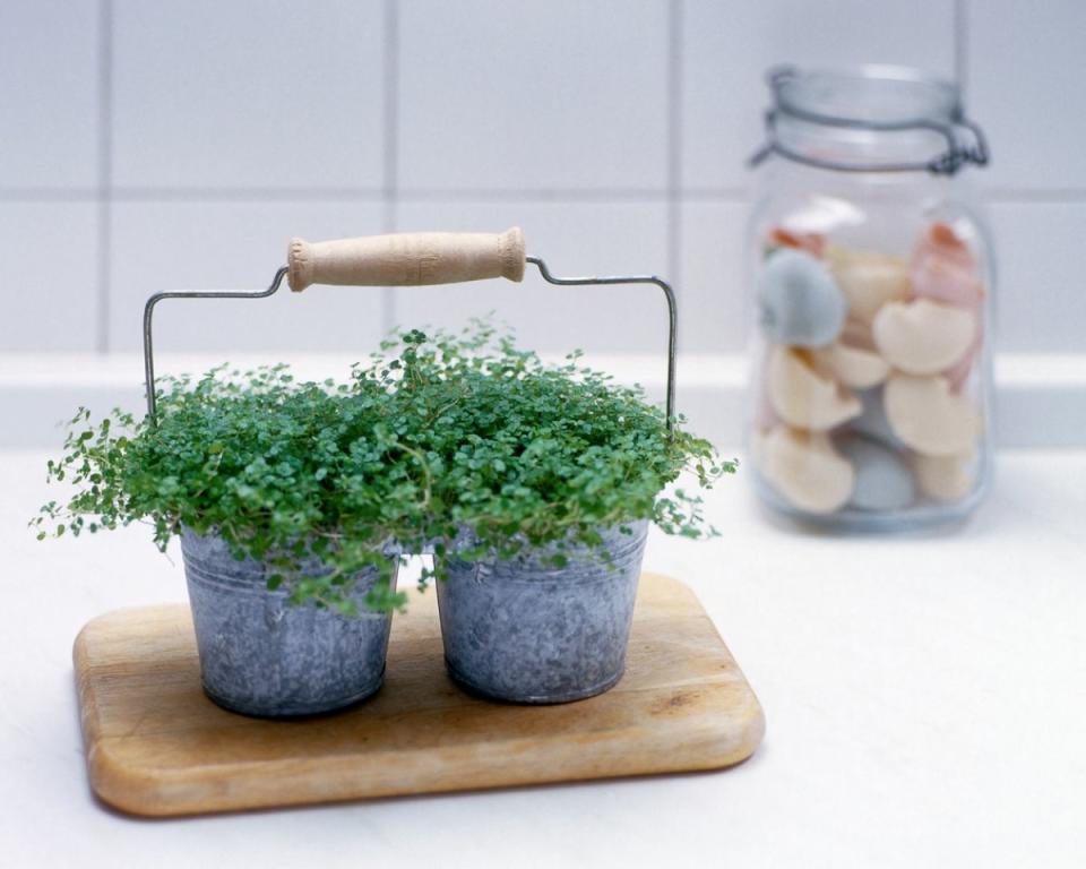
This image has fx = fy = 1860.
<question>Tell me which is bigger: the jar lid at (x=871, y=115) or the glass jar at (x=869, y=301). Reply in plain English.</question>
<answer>the glass jar</answer>
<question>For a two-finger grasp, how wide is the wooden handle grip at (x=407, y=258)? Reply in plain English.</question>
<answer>About 0.8 inches.</answer>
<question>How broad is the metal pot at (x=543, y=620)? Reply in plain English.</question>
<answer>About 3.0 inches across.</answer>
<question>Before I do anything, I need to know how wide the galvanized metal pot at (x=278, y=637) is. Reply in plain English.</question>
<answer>Something like 3.1 inches.</answer>
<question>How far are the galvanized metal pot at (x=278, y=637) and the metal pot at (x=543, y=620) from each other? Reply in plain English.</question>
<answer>That's roughly 3.8 inches.</answer>
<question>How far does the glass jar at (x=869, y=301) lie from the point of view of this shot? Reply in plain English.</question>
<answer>36.2 inches or so.</answer>
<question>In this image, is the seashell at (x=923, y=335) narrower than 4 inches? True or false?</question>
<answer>True.</answer>
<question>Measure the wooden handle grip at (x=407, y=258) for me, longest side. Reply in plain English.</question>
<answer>Approximately 3.5 inches.</answer>
